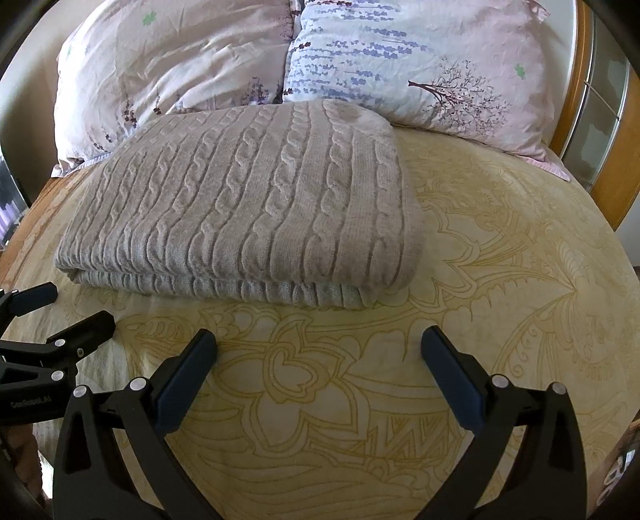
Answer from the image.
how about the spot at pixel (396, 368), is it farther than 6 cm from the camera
Yes.
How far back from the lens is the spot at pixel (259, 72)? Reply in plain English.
That's 24.4 cm.
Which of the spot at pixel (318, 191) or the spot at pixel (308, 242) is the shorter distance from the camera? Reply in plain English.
I'd say the spot at pixel (308, 242).
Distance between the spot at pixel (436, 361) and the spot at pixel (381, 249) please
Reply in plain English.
Roughly 5.4 cm.
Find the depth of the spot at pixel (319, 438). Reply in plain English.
I'd estimate 8.3 cm.
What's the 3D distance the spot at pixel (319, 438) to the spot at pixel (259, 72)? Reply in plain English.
approx 36.4 cm
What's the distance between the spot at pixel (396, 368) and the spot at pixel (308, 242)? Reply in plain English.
Roughly 7.0 cm.
